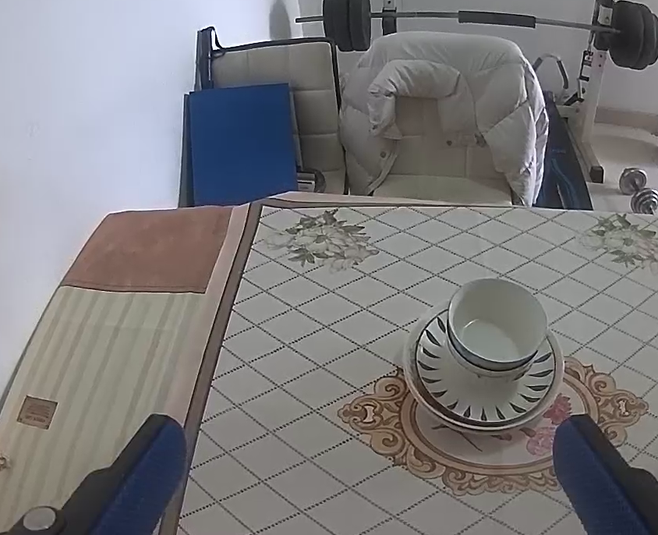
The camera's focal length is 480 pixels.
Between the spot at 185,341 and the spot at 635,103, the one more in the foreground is the spot at 185,341.
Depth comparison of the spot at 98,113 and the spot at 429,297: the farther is the spot at 98,113.
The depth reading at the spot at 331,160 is one hundred forty-three centimetres.
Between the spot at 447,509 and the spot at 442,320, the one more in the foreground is the spot at 447,509.
